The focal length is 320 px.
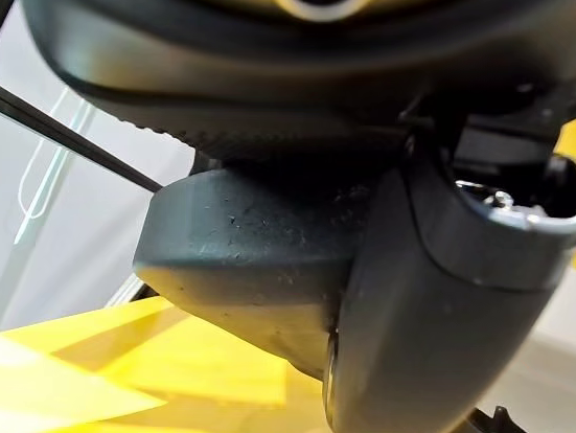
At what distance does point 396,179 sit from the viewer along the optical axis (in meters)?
0.058

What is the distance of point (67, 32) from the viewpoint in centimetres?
4.9

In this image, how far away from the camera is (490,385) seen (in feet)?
0.211

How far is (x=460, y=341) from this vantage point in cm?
5.8

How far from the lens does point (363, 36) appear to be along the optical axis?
1.69 inches

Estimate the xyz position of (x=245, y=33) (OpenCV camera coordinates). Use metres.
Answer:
(-0.006, -0.025, 0.044)

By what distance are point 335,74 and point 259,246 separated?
40mm

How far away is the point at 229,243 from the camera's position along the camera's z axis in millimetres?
75

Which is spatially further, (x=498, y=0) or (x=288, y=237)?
(x=288, y=237)

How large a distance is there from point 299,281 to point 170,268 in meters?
0.033

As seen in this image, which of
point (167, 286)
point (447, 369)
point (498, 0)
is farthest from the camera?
point (167, 286)

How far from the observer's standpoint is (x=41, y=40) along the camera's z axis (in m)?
0.054

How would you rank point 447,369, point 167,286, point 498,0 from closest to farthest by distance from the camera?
point 498,0
point 447,369
point 167,286

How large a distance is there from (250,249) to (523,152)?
0.057 metres

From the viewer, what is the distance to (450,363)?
6.2cm

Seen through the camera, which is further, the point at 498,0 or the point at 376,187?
the point at 376,187

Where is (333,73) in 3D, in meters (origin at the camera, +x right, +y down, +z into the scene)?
(0.007, -0.021, 0.046)

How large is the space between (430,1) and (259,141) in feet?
0.122

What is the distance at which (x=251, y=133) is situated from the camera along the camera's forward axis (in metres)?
0.061

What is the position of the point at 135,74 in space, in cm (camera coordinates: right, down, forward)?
(-2.4, -2.2, 5.3)

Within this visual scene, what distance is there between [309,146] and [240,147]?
0.016m

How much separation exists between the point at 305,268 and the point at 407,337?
0.082ft

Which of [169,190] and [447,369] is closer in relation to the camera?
[447,369]
